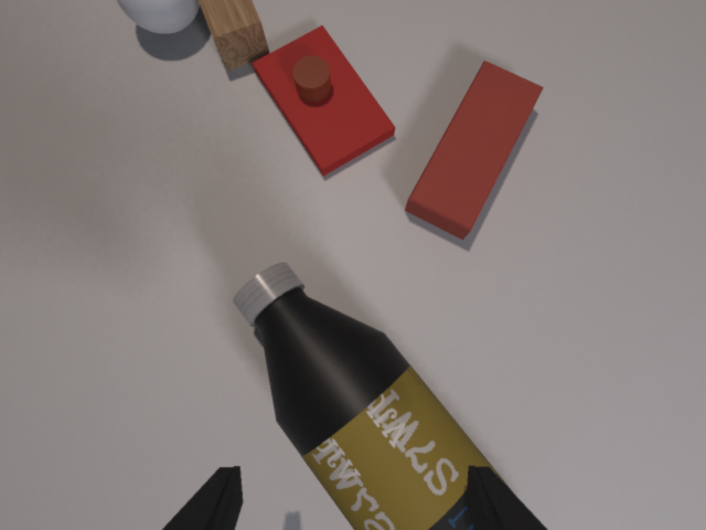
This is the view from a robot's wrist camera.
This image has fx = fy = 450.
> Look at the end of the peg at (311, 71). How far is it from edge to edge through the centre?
Roughly 20mm
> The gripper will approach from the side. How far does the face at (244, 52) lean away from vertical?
Roughly 0°
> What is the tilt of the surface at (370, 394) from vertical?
Roughly 73°
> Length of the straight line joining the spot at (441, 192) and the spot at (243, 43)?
Roughly 138mm
